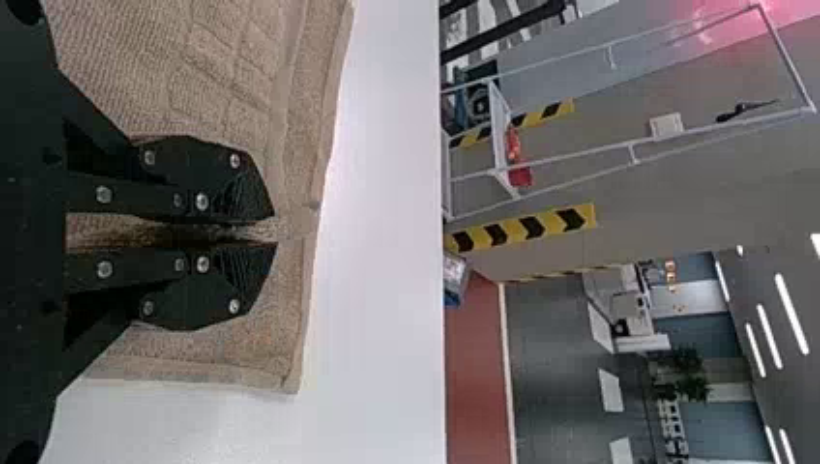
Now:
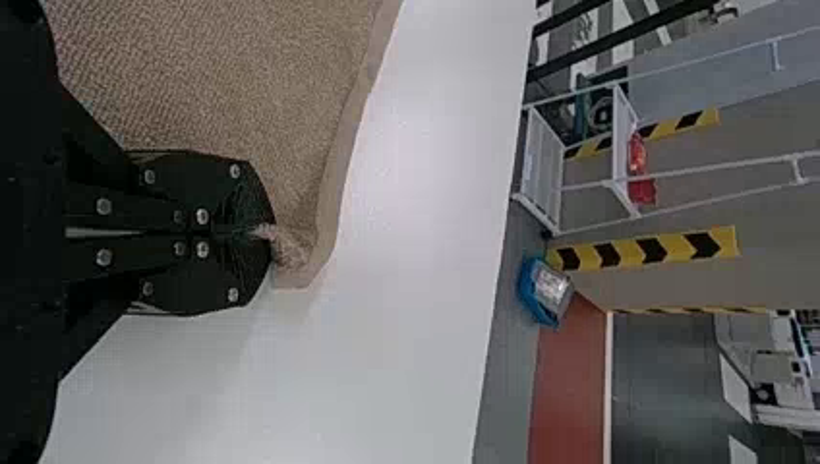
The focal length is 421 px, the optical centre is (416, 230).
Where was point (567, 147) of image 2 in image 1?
[452, 137]
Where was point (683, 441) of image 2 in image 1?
[567, 382]
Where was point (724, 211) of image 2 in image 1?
[584, 189]
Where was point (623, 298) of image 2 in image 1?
[512, 271]
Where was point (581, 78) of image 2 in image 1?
[457, 71]
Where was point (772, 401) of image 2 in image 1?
[626, 332]
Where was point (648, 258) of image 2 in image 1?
[530, 234]
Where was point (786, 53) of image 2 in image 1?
[618, 54]
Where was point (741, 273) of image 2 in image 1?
[601, 239]
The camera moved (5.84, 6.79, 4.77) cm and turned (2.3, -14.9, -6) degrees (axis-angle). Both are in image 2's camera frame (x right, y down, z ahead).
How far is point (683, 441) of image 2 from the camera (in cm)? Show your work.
In image 1: (567, 382)
Lens distortion: small
Without the rotation = (567, 382) rotated by (-2.3, 14.9, 6) degrees = (689, 448)
Disparity in y = 448 - 441 = 7 px, too small to triangulate
Depth ~ 353.2 cm
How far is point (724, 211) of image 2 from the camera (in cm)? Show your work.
In image 1: (584, 189)
Lens distortion: small
Without the rotation = (584, 189) rotated by (-2.3, 14.9, 6) degrees = (732, 228)
Disparity in y = 228 - 211 = 17 px
Pixels from centre = 228 - 230 = -2 px
Depth = (focal length * move down - pixels from centre * move ahead) / disparity = (421 * 6.79 - (-2) * 4.77) / 17 = (2858.59 - (-9.54)) / 17 = 2868.13 / 17 = 168.7 cm
